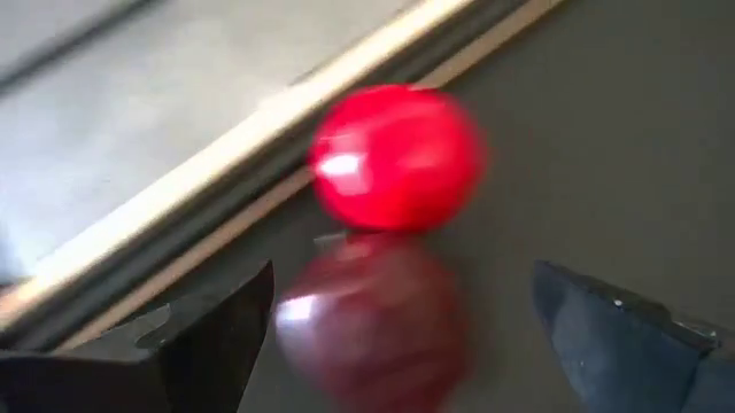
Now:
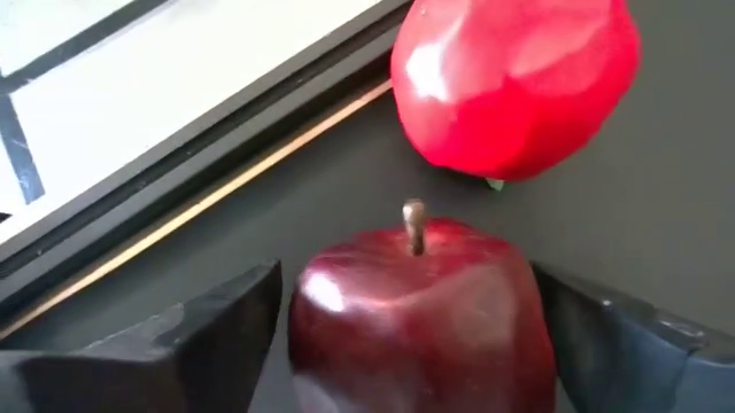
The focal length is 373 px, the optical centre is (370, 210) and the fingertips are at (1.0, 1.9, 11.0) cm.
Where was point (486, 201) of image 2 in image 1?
[410, 244]
